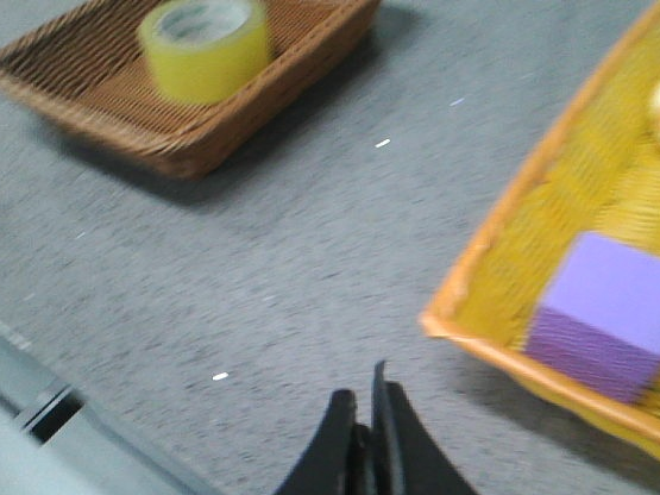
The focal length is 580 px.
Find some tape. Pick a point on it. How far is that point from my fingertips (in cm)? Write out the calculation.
Where the fingertips would meet: at (372, 432), depth ≈ 11.7 cm
Tape: at (205, 45), depth ≈ 49.4 cm
Ahead = object depth − fingertip depth = 49.4 − 11.7 = 37.7 cm
Right of the fingertips ≈ -13.1 cm
Down from the fingertips ≈ -22.1 cm
Straight-line distance = √(ahead² + right² + down²) = √(37.7² + (-13.1)² + (-22.1)²) = 45.6 cm
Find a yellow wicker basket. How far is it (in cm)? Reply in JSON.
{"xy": [504, 274], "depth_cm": 33.4}
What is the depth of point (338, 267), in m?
0.409
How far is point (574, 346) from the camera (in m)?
0.288
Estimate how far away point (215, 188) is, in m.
0.475
